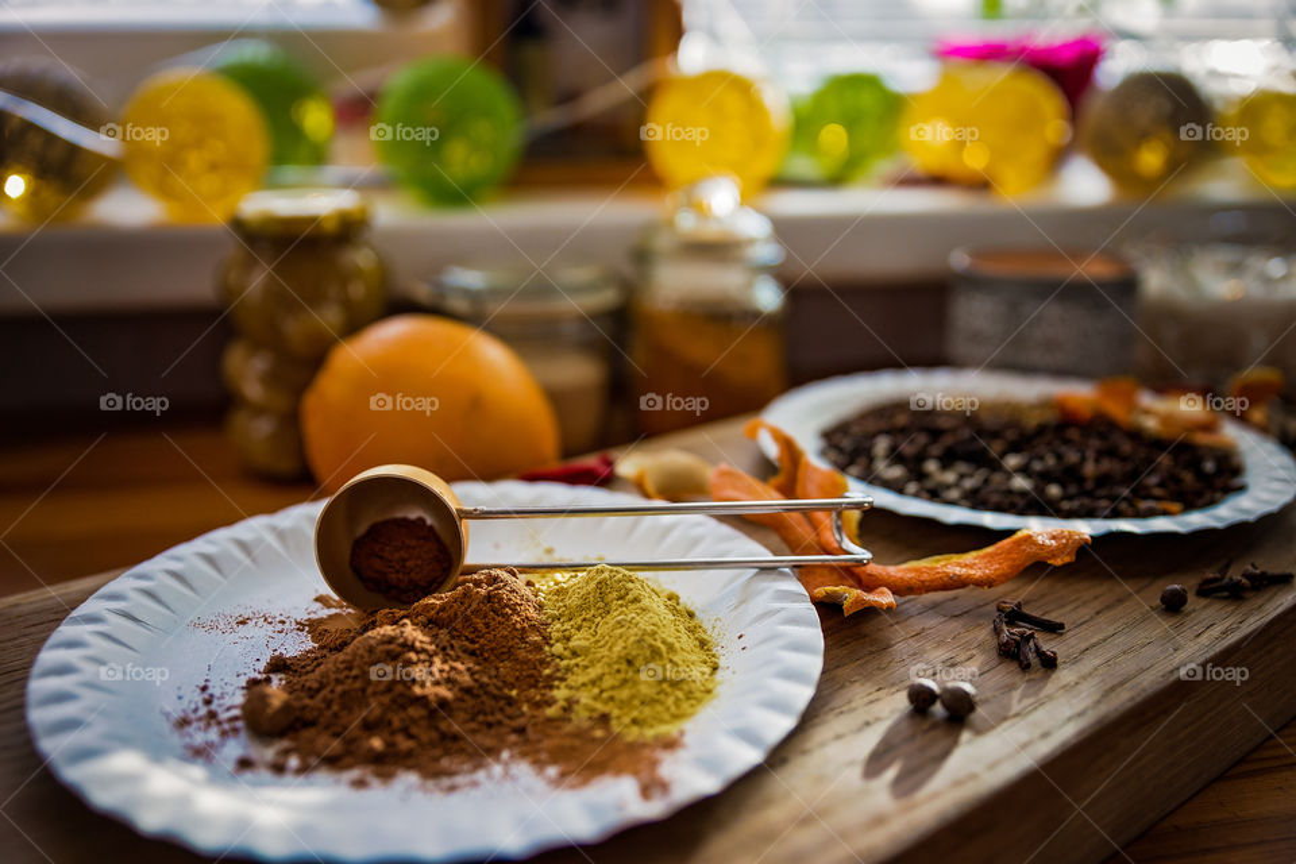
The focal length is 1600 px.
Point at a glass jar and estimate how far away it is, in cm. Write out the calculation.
Location: (290, 311)
Edges: (253, 470), (320, 189)
Size in the image = sqrt((320 - 253)^2 + (470 - 189)^2) = 289 px
True size ≈ 10.5 cm
Distance = focal length * true size / size in the image = 1600 * 10.5 / 289 = 58.1 cm
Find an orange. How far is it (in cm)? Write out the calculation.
Location: (425, 404)
Edges: (301, 401), (552, 407)
Size in the image = sqrt((552 - 301)^2 + (407 - 401)^2) = 251 px
True size ≈ 8.2 cm
Distance = focal length * true size / size in the image = 1600 * 8.2 / 251 = 52.3 cm
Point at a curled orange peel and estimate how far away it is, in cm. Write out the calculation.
Location: (872, 574)
Edges: (713, 493), (1072, 560)
Size in the image = sqrt((1072 - 713)^2 + (560 - 493)^2) = 365 px
True size ≈ 9.7 cm
Distance = focal length * true size / size in the image = 1600 * 9.7 / 365 = 42.5 cm
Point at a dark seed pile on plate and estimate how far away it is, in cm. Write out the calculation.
Location: (1030, 463)
Edges: (824, 443), (1241, 483)
Size in the image = sqrt((1241 - 824)^2 + (483 - 443)^2) = 419 px
True size ≈ 13.0 cm
Distance = focal length * true size / size in the image = 1600 * 13.0 / 419 = 49.6 cm
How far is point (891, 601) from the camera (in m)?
0.411
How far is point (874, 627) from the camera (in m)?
0.410
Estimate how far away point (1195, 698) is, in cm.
38.4
